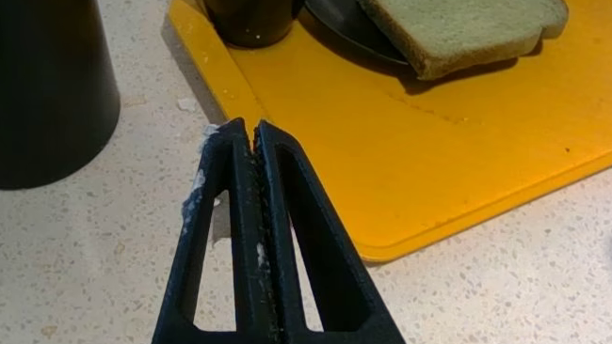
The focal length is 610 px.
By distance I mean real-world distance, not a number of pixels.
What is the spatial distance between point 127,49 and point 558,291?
13.27 inches

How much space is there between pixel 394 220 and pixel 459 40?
146mm

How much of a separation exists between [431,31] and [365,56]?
0.051 m

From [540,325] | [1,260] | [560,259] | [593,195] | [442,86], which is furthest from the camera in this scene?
[442,86]

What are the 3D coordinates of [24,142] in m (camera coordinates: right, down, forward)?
(-0.167, -0.018, 0.343)

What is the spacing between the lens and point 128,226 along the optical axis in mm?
374

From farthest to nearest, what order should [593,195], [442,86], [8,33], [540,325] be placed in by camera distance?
[442,86], [593,195], [540,325], [8,33]

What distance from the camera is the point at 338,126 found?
44.6cm

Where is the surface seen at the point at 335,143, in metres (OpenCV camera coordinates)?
(0.019, -0.020, 0.437)

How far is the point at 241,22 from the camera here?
44.3 centimetres

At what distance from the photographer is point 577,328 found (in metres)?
0.388

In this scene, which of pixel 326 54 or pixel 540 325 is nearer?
pixel 540 325

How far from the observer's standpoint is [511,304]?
390mm

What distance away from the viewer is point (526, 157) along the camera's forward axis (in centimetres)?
45.5

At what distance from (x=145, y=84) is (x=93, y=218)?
0.119m

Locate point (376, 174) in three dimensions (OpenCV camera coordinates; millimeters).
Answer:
(45, 2, 427)

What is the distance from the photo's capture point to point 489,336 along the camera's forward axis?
0.375 metres

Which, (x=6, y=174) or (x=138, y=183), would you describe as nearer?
(x=6, y=174)

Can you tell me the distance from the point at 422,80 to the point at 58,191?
0.911 feet

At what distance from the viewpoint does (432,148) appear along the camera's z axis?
1.468ft

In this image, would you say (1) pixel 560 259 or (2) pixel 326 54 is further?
(2) pixel 326 54

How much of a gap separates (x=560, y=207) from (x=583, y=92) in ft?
0.362

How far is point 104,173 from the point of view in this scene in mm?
392
